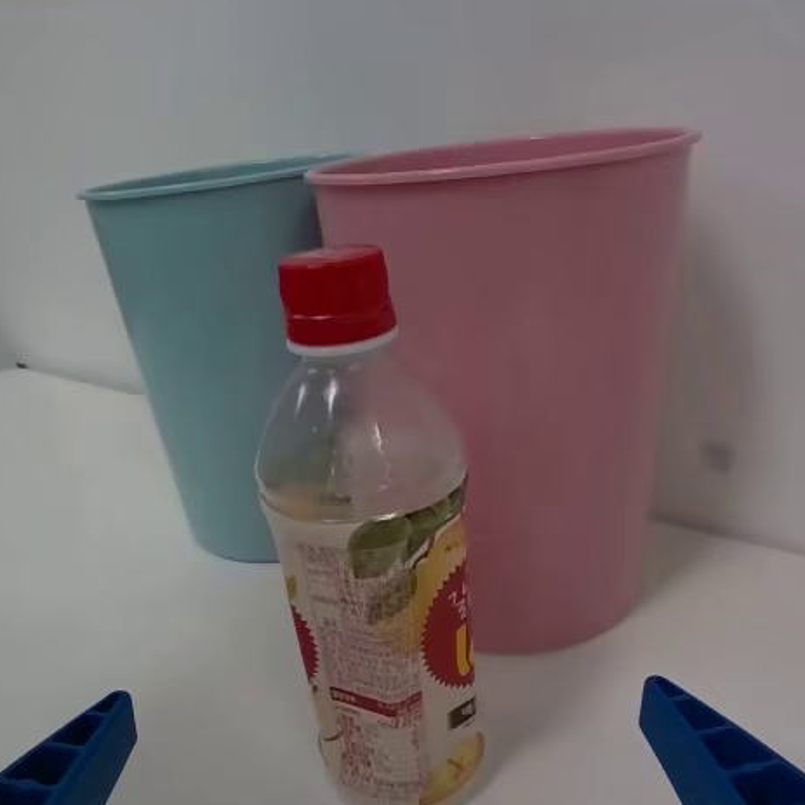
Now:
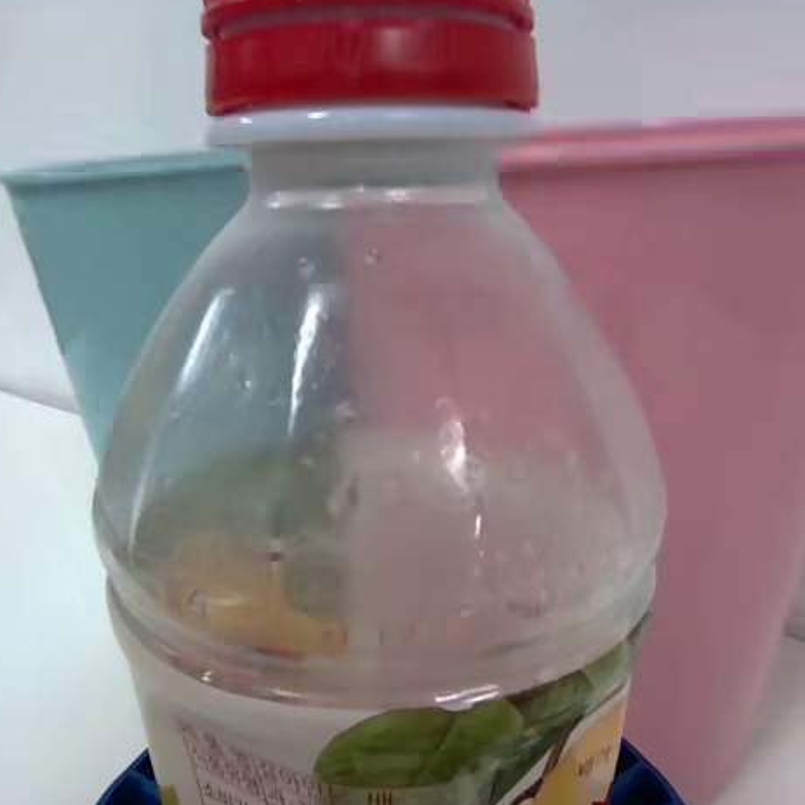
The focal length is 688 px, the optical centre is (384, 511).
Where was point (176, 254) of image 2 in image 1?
[205, 245]
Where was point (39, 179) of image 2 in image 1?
[110, 197]
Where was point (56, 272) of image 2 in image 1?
[121, 261]
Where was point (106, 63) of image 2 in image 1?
[141, 95]
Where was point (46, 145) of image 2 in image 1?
[91, 162]
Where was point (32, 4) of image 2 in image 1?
[80, 50]
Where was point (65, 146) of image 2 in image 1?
[107, 163]
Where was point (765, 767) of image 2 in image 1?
[644, 606]
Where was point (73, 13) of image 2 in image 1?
[114, 56]
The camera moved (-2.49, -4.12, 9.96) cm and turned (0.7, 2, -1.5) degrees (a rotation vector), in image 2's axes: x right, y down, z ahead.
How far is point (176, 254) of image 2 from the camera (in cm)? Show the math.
Same point in image 1: (205, 245)
Lens distortion: small
With the camera's turn undone = (205, 245) rotated by (-0.7, -2, 1.5) degrees = (187, 247)
Parallax in x = 187 - 176 = 11 px
Pixels from centre = 187 - 384 = -197 px
Depth = (focal length * move right - pixels from centre * move ahead) / parallax = (688 * (-2.49) - (-197) * 9.96) / 11 = (-1713.12 - (-1962.12)) / 11 = 249 / 11 = 22.6 cm
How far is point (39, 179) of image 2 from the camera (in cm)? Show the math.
Same point in image 1: (110, 197)
Lens distortion: small
With the camera's turn undone = (110, 197) rotated by (-0.7, -2, 1.5) degrees = (92, 195)
Parallax in x = 92 - 39 = 53 px
Pixels from centre = 92 - 384 = -292 px
Depth = (focal length * move right - pixels from centre * move ahead) / parallax = (688 * (-2.49) - (-292) * 9.96) / 53 = (-1713.12 - (-2908.32)) / 53 = 1195.2 / 53 = 22.6 cm
